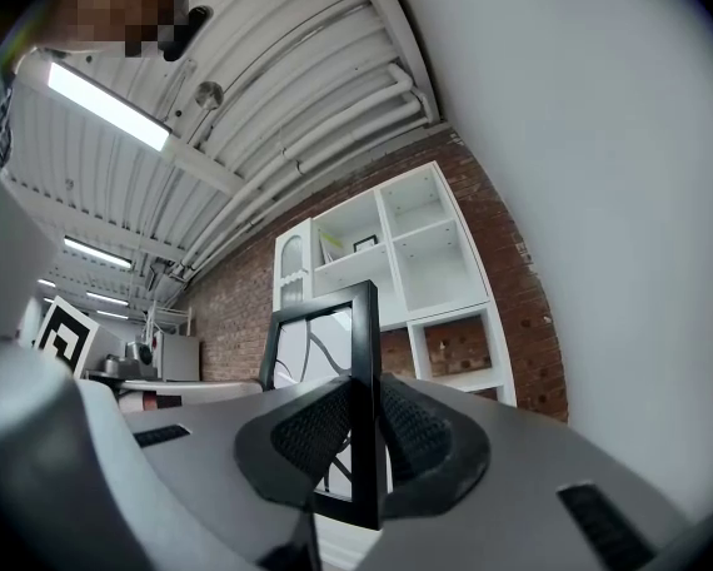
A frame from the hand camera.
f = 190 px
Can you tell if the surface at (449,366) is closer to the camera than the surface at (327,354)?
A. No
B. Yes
A
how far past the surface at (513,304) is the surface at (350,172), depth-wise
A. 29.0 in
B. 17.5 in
A
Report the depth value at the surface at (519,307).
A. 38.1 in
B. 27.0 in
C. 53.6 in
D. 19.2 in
B
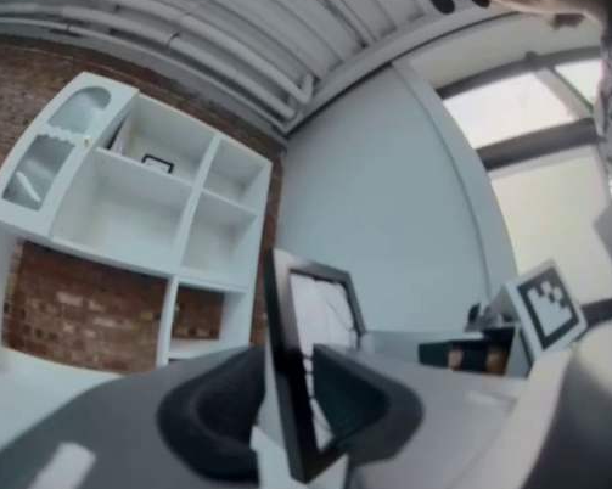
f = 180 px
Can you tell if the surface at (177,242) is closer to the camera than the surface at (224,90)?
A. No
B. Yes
B
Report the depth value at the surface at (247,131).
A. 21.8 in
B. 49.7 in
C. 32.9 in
B
